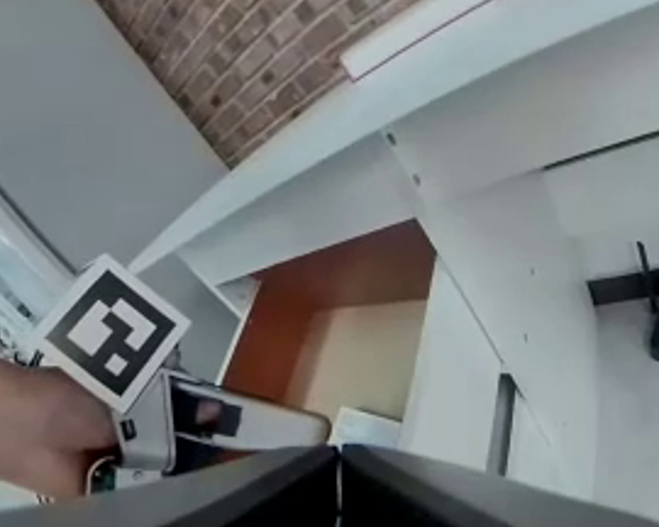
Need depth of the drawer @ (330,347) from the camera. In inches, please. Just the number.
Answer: 18.8
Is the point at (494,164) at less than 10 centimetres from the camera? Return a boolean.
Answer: False
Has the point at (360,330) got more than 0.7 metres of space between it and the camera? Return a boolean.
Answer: False
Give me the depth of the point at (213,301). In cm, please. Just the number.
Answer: 88.0
